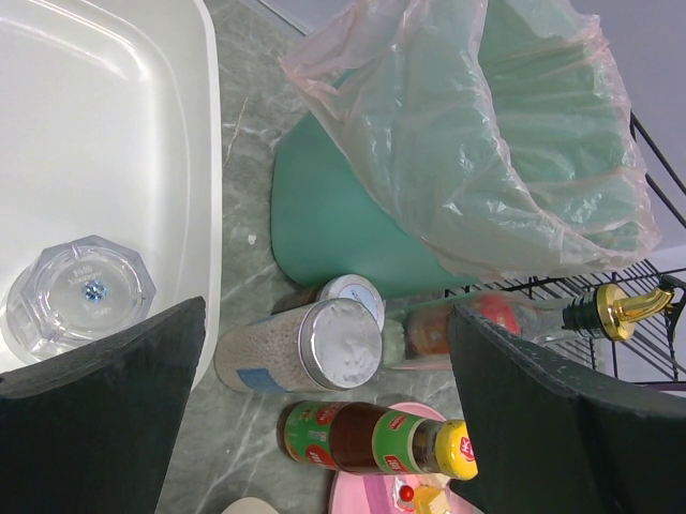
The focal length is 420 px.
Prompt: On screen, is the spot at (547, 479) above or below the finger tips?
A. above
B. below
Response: B. below

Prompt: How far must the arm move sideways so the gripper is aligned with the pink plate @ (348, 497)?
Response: 13 mm to the right

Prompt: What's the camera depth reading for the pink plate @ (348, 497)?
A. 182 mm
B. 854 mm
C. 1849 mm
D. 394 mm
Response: D. 394 mm

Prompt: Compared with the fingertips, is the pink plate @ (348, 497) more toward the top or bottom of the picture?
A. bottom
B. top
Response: A. bottom

